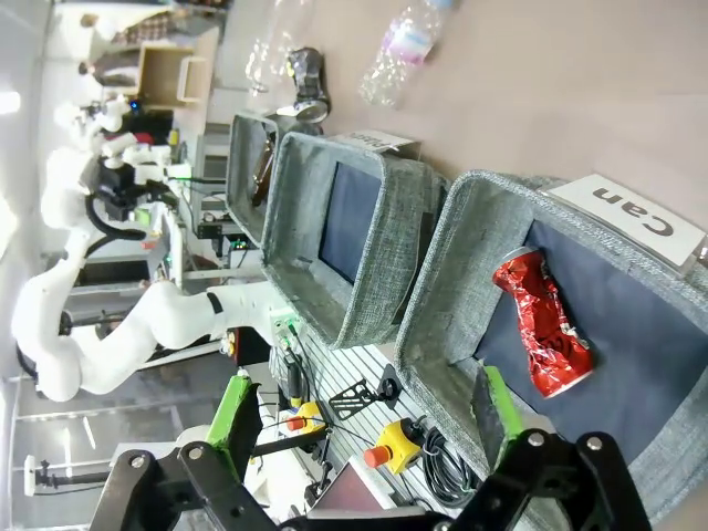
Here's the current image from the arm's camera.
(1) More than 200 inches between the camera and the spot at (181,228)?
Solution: no
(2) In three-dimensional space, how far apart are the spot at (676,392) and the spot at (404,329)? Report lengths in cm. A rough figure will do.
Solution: 25 centimeters
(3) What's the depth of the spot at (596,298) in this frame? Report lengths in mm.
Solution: 292 millimeters
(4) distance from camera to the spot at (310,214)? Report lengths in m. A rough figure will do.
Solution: 0.65 meters
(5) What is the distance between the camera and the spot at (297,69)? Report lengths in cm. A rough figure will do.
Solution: 62 centimeters
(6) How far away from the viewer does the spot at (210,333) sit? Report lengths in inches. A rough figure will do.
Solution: 39 inches
